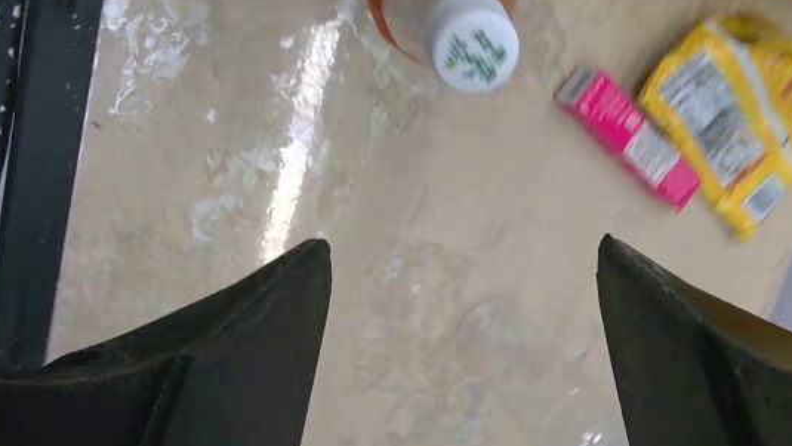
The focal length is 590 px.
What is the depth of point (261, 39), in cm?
38.4
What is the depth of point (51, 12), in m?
0.336
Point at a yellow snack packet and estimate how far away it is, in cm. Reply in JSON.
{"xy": [737, 97], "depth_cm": 50.9}
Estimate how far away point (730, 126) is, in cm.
53.0
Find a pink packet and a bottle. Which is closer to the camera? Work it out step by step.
Pink packet: at (589, 94), depth ≈ 45.4 cm
Bottle: at (555, 408), depth ≈ 58.7 cm
Compare the depths: 45.4 < 58.7
Closer: pink packet
